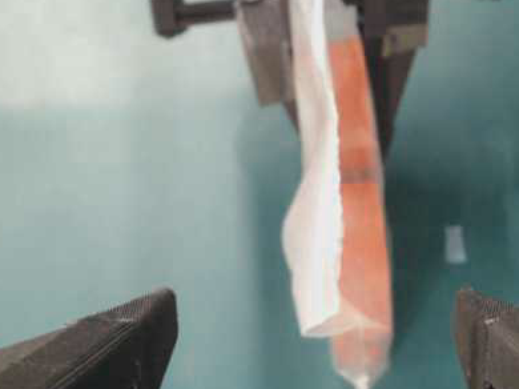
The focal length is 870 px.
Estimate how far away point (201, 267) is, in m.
0.429
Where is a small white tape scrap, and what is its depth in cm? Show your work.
Location: (458, 243)
Opposite edges: (455, 225), (455, 264)
Apparent size = 264 - 225 = 39 px
Real size ≈ 2.0 cm
Depth = focal length · real size / apparent size = 870 · 2.0 / 39 = 44.6 cm
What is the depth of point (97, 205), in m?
0.443
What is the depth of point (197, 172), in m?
0.443
